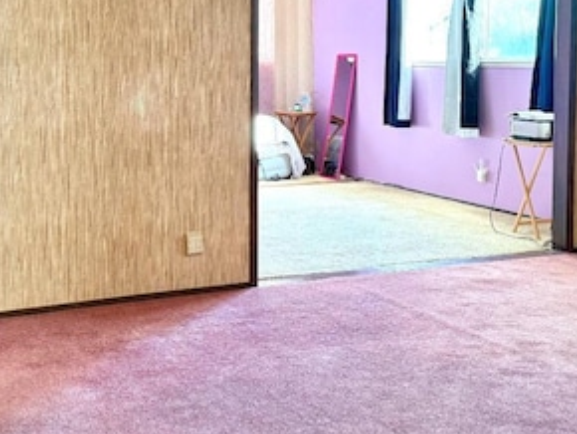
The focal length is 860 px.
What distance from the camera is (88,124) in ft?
12.9

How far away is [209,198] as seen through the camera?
4294 mm

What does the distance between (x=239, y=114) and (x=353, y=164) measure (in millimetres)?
4376

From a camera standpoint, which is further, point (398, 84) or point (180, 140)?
point (398, 84)

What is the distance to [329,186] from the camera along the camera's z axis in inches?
317

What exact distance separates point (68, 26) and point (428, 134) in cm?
440

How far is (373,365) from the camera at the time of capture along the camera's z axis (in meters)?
3.41

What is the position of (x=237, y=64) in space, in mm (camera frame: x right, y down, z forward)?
(-255, -766, 4271)

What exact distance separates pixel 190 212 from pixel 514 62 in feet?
11.4

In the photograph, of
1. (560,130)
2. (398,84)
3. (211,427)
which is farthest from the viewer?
(398,84)

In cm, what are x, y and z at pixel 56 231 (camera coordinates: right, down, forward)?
(-107, 7, 393)

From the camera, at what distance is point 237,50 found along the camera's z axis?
14.0 ft

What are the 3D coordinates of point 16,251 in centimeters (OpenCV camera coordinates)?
(-123, 16, 386)

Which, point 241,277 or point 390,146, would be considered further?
point 390,146

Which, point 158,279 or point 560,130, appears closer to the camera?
point 158,279

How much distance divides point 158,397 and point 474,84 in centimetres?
471

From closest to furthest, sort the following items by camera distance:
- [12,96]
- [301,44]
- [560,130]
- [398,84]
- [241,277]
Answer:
[12,96], [241,277], [560,130], [398,84], [301,44]

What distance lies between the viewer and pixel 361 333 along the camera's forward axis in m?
3.79

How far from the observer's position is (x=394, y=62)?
25.2 ft

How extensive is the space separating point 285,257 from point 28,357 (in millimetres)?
2081

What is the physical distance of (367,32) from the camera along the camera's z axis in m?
8.16

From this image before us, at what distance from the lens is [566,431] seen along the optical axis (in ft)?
9.49

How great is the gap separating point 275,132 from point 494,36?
8.12 feet
